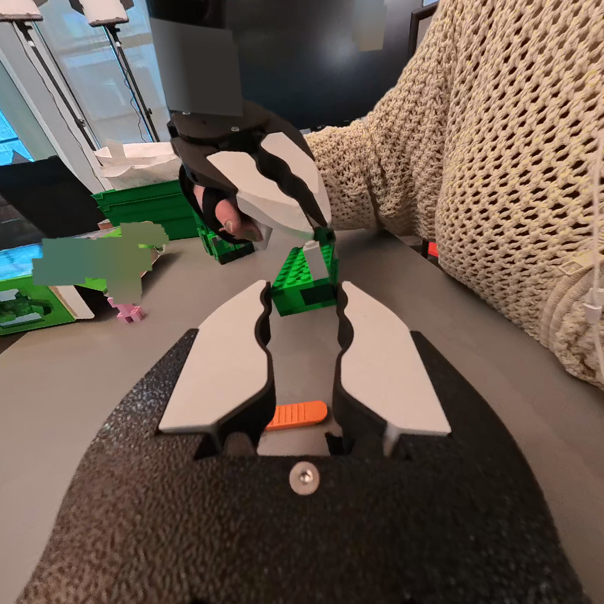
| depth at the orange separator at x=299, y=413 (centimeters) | 17.7 |
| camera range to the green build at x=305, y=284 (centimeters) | 12.6 |
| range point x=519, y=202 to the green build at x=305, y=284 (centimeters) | 15.1 |
